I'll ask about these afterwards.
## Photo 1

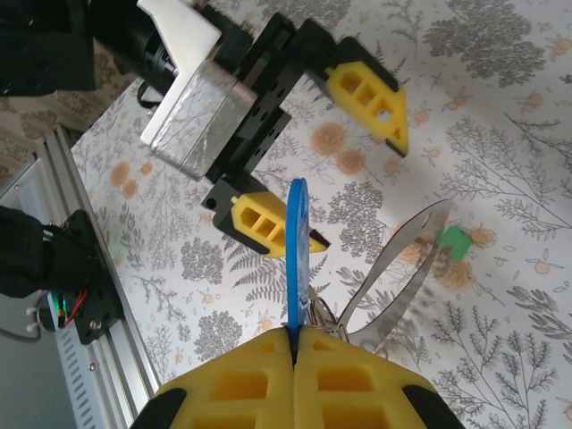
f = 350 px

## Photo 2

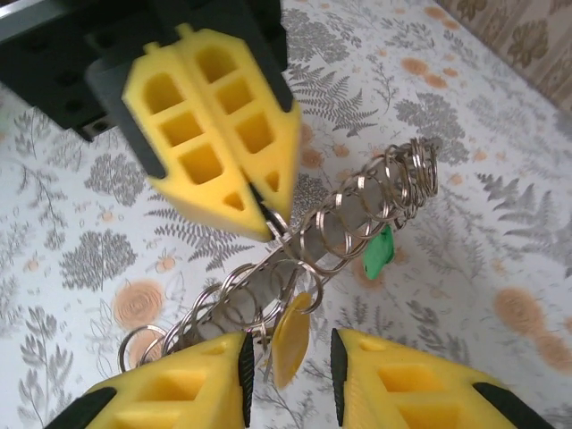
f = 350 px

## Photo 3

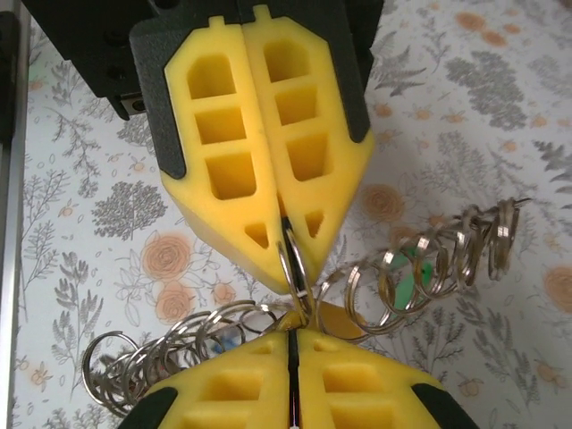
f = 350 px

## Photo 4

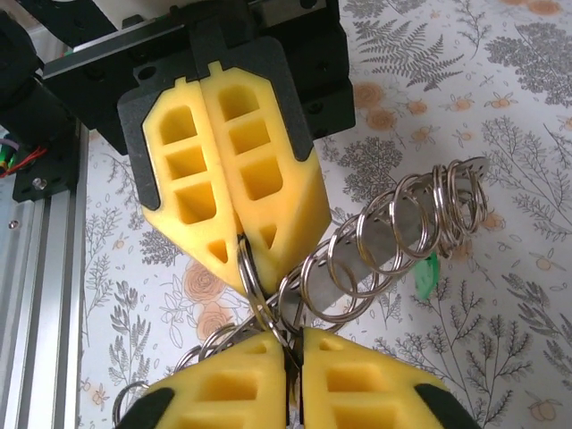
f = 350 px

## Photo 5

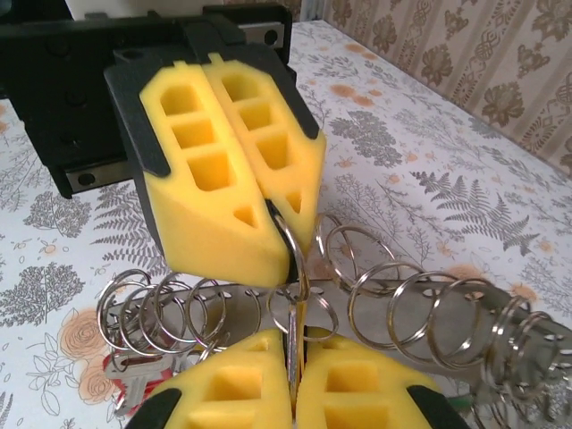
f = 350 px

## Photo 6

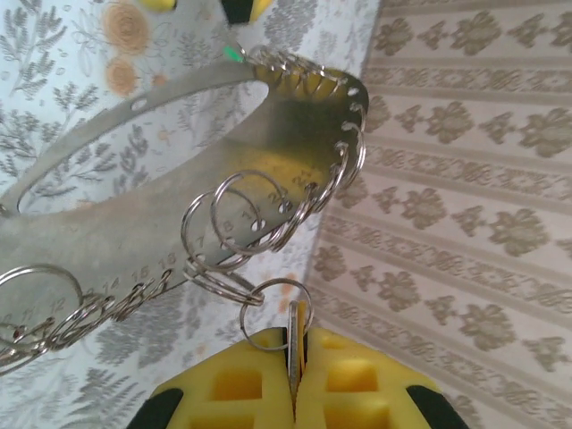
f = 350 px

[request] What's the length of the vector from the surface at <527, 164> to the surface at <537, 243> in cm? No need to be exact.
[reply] 11cm
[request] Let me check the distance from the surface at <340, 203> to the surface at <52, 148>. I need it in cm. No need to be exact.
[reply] 47cm
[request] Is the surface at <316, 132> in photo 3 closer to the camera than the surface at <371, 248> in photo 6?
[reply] yes
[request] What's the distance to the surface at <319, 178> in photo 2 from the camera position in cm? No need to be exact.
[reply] 38cm
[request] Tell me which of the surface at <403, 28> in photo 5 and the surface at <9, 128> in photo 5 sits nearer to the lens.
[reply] the surface at <9, 128> in photo 5
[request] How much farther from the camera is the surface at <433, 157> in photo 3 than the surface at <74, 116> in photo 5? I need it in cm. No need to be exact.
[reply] 24cm
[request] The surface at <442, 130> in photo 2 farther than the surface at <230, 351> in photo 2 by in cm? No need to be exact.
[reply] 37cm
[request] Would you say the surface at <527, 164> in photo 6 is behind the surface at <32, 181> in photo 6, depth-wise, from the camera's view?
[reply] yes
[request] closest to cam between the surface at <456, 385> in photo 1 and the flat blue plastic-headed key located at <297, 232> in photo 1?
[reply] the flat blue plastic-headed key located at <297, 232> in photo 1
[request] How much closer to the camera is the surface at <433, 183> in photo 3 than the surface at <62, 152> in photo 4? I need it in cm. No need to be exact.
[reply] 7cm
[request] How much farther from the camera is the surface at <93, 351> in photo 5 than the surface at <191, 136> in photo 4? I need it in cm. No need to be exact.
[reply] 16cm
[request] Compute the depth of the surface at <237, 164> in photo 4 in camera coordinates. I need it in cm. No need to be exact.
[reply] 9cm
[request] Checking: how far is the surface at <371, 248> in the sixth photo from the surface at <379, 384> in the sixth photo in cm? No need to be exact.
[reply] 56cm
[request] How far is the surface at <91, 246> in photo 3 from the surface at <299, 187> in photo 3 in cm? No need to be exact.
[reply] 27cm
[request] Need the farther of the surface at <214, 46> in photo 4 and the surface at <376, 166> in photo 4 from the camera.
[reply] the surface at <376, 166> in photo 4
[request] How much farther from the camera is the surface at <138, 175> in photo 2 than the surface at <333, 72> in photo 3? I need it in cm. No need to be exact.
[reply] 28cm
